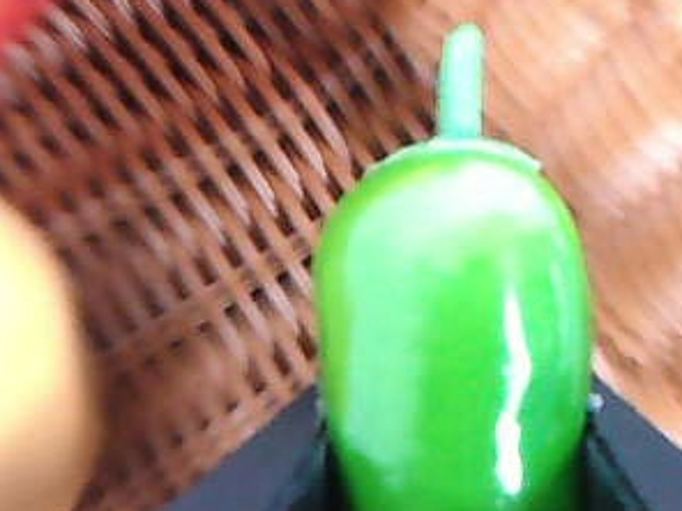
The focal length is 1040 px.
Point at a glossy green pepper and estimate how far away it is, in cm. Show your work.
Pixel: (452, 281)
Endpoints: (321, 384), (588, 384)
Size in pixels = 588 − 321 = 267 px
Real size ≈ 2.4 cm
Distance = focal length × real size ÷ size in pixels = 1040 × 2.4 ÷ 267 = 9.3 cm
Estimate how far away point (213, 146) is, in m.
0.202
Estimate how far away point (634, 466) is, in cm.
8.9
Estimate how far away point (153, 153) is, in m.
0.201
